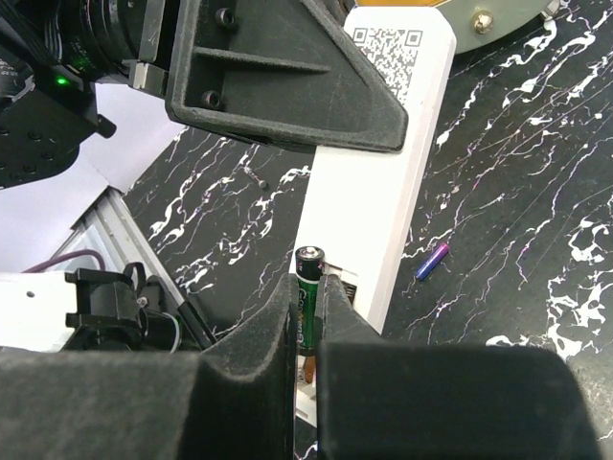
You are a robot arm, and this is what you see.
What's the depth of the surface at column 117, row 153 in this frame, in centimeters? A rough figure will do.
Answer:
approx. 69cm
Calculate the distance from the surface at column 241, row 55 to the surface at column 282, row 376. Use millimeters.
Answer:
approx. 108mm
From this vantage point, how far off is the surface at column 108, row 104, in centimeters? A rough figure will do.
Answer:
approx. 63cm
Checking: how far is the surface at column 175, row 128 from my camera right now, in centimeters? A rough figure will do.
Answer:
approx. 70cm
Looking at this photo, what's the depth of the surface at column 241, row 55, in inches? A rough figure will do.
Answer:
approx. 6in
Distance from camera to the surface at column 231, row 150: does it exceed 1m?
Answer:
no
